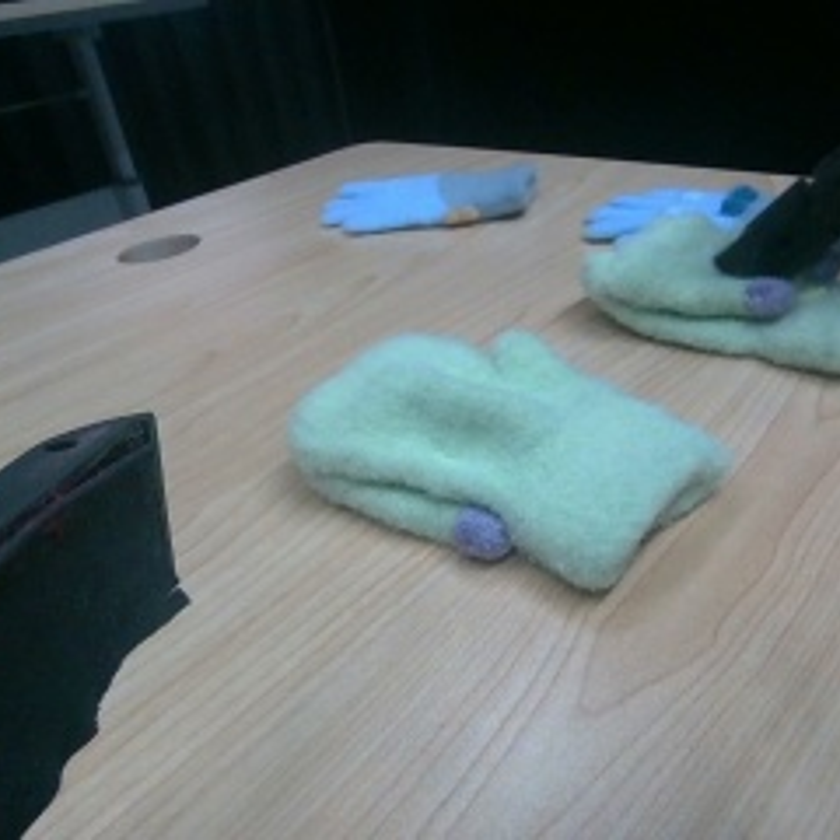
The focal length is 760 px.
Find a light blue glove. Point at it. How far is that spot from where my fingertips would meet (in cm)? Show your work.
Where the fingertips would meet: pixel (533, 470), depth ≈ 11.4 cm
Light blue glove: pixel (439, 201), depth ≈ 43.9 cm
Ahead = object depth − fingertip depth = 43.9 − 11.4 = 32.5 cm
Right of the fingertips ≈ -2.7 cm
Down from the fingertips ≈ -13.4 cm
Total distance = √(ahead² + right² + down²) = √(32.5² + (-2.7)² + (-13.4)²) = 35.3 cm
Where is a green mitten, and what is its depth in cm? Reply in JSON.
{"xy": [481, 446], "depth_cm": 20.5}
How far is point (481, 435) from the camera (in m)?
0.207
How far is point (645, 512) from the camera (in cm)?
18.0
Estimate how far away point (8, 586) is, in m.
0.065
